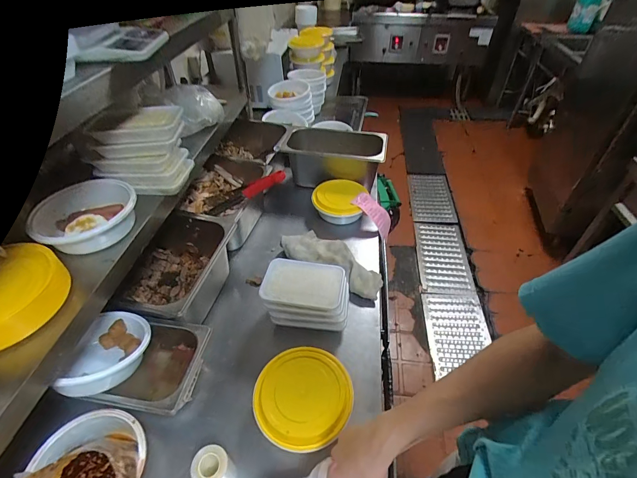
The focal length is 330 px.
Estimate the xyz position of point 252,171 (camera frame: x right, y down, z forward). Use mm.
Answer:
(-189, -196, 958)

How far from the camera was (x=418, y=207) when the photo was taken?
2377mm

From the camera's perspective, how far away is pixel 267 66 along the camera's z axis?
116.6 centimetres

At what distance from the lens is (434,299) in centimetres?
182.1

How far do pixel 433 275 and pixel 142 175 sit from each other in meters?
1.700

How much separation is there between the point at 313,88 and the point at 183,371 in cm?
103.7

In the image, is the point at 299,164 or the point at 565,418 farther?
the point at 299,164

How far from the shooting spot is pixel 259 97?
1.380 meters

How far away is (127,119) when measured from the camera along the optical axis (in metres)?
0.640

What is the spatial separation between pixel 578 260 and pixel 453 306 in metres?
1.580

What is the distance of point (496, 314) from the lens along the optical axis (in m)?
1.704

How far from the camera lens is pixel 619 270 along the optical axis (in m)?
0.287

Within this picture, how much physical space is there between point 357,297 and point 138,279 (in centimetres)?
52.1

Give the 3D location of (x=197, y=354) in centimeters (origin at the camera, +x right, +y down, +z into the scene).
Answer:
(-21.9, 20.9, 60.2)

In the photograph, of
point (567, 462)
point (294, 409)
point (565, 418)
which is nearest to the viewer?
point (567, 462)

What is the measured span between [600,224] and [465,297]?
82.3cm

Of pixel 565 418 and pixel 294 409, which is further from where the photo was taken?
pixel 294 409

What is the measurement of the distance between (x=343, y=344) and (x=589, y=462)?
497 millimetres

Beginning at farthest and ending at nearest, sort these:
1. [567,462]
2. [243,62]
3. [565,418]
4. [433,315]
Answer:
[433,315]
[243,62]
[565,418]
[567,462]

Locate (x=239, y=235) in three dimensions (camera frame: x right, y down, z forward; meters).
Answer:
(-0.211, -0.010, 0.888)

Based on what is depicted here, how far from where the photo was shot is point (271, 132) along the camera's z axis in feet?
3.513

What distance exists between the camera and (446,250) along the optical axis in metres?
2.083

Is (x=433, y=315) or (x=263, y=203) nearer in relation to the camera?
(x=263, y=203)
